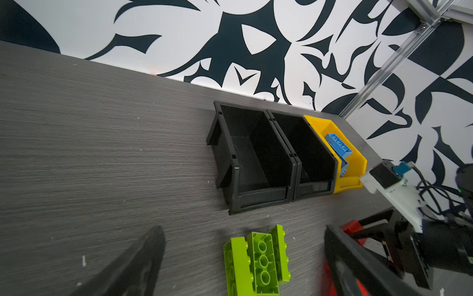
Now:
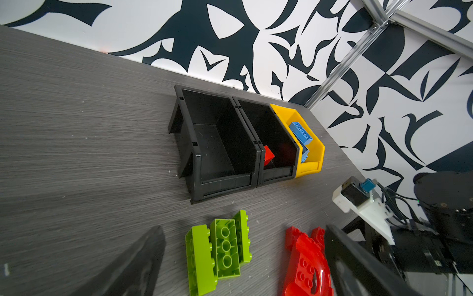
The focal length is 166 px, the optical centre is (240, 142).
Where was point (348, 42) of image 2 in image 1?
[390, 46]
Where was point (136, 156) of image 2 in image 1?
[179, 166]
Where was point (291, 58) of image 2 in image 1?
[324, 67]
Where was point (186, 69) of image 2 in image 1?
[221, 85]
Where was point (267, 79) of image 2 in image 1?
[298, 90]
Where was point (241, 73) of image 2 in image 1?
[272, 85]
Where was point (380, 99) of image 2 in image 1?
[434, 106]
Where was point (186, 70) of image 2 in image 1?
[220, 86]
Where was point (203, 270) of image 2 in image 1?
[243, 284]
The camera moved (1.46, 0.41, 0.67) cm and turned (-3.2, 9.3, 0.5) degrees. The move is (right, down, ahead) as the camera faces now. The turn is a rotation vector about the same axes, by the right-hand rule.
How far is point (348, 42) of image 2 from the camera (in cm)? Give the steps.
In image 1: (390, 46)
Lens distortion: small, but non-square pixels can throw off triangulation
Estimated depth ~ 75.4 cm
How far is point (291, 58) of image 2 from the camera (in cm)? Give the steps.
In image 1: (324, 67)
Lens distortion: small, but non-square pixels can throw off triangulation
Estimated depth ~ 67.8 cm
